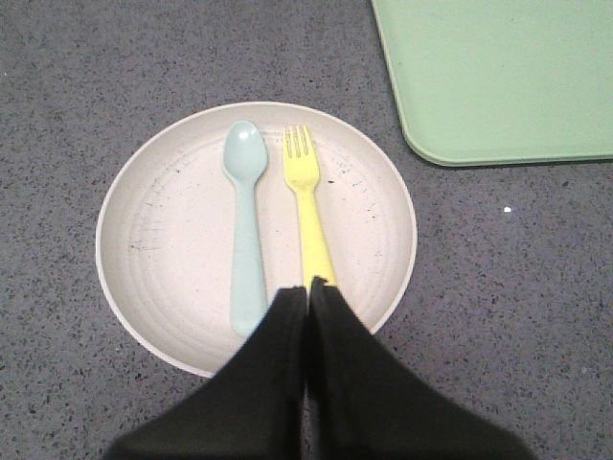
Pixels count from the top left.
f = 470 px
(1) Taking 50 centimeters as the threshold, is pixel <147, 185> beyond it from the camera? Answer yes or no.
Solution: no
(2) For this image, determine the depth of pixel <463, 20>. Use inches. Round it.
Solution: roughly 17 inches
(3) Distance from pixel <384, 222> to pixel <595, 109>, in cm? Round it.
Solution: roughly 21 centimeters
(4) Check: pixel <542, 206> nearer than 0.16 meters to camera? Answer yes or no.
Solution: no
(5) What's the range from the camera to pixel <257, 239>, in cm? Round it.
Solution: roughly 31 centimeters
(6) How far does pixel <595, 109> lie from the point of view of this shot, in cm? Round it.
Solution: roughly 39 centimeters
